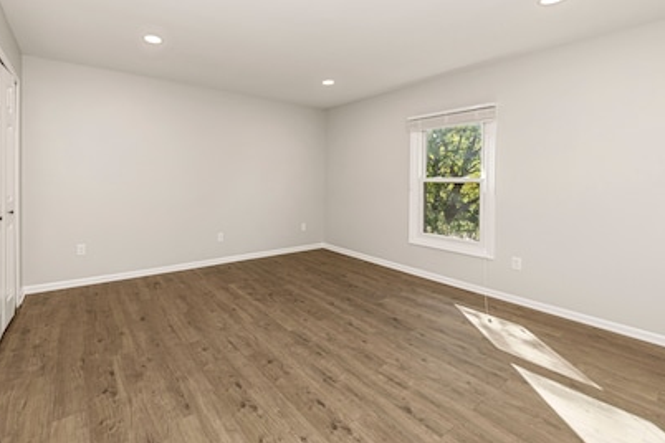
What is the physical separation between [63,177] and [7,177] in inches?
42.8

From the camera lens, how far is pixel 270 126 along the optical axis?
200 inches

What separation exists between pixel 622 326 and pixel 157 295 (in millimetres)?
4190

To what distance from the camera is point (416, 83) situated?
161 inches

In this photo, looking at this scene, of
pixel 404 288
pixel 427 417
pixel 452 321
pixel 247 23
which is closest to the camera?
pixel 427 417

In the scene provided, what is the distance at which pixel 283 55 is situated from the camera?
3198 millimetres

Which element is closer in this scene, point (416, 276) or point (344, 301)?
point (344, 301)

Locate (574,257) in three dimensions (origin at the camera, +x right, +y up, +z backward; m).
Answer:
(2.14, -0.28, -2.94)

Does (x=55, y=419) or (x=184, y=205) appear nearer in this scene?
(x=55, y=419)

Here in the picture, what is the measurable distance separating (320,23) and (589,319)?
331cm

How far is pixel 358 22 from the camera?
2.48 m

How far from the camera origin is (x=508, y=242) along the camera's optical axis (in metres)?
3.38

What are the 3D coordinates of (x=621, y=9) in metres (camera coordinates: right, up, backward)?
(2.03, 1.50, -2.16)

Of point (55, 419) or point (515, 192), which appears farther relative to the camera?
point (515, 192)

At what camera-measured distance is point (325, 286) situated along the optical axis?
155 inches

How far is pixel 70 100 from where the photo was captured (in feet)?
11.9

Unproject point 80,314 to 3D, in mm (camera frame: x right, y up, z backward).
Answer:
(-2175, -774, -3184)

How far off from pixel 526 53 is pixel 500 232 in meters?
1.75

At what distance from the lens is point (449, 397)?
6.65 ft

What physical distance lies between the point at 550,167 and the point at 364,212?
2553mm

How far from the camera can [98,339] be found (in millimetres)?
2724

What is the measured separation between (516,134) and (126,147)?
427 centimetres

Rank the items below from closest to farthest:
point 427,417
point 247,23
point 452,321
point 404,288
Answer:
point 427,417
point 247,23
point 452,321
point 404,288
